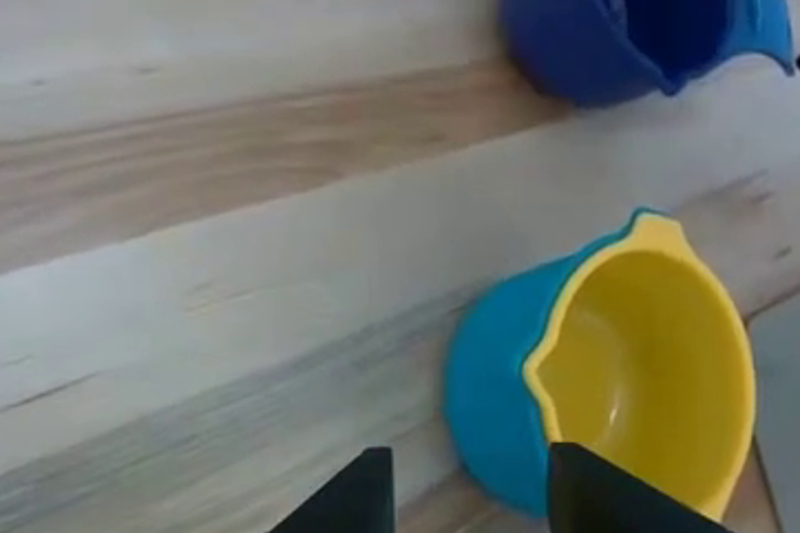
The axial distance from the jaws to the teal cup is 12.8 centimetres.
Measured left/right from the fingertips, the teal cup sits 6.3 centimetres to the right.
